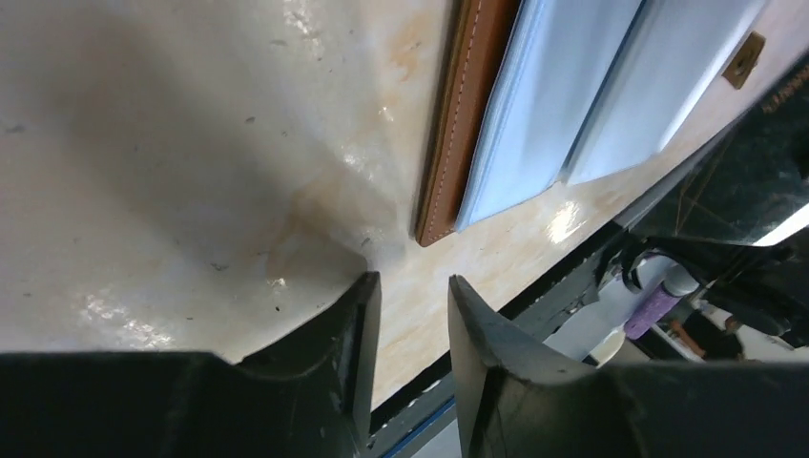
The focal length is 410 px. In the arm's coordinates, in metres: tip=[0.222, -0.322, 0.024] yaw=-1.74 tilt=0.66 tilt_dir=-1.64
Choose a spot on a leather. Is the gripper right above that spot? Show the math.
Leather: pixel (467, 67)
Where the gripper would land: (392, 263)
Gap right in the picture ~ 0.021 m
Gap up in the picture ~ 0.073 m
Picture right, in the arm's axes = (cos(yaw), sin(yaw)) = (cos(-1.74), sin(-1.74)) = (-0.168, -0.986)
Picture up, in the arm's axes = (-sin(yaw), cos(yaw)) = (0.986, -0.168)
Move = gap right * picture right + gap up * picture up = 0.021 * (-0.168, -0.986) + 0.073 * (0.986, -0.168) = (0.068, -0.033) m
New position = tip + move = (0.222, -0.322) + (0.068, -0.033) = (0.290, -0.355) m
Distance to move = sqrt(0.068**2 + (-0.033)**2) = 0.076 m
Lined up (within 0.02 m)? 0.076 >= 0.02, so no
